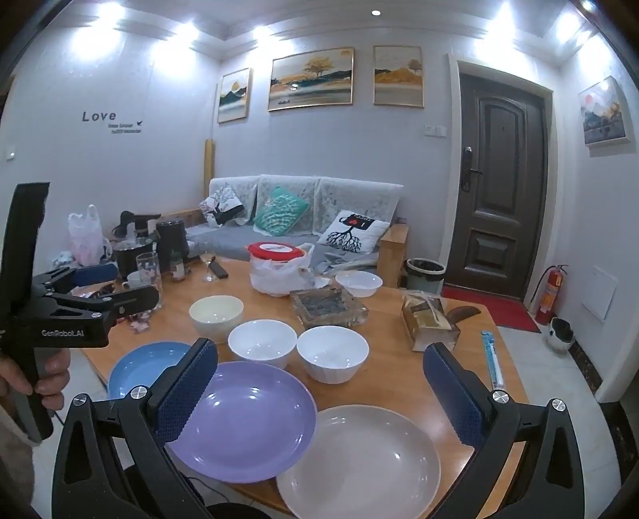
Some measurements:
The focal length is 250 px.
The range from the camera to the spot at pixel (350, 82) is 156 centimeters.
The spot at pixel (127, 251) lies at roughly 59 centimeters from the camera.
The spot at pixel (397, 117) appears at a camera distance of 156 centimeters.
The camera is separated from the spot at pixel (407, 466) by 23 centimeters.
